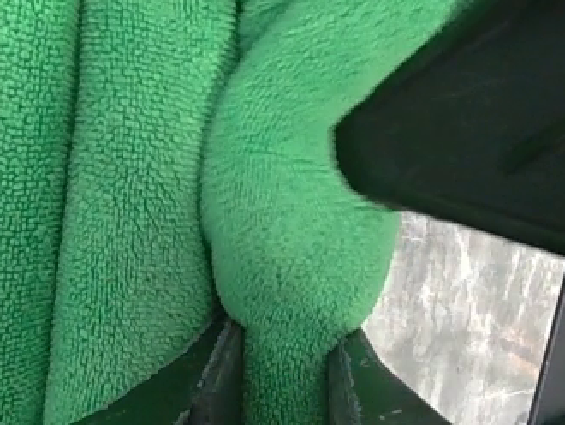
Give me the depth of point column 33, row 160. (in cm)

About 11.9 cm

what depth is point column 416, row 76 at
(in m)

About 0.109 m

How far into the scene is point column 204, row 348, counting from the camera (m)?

About 0.113 m

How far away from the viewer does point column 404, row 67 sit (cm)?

About 11.0 cm

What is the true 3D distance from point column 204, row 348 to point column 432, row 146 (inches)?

About 2.0 in

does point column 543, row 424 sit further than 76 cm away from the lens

No

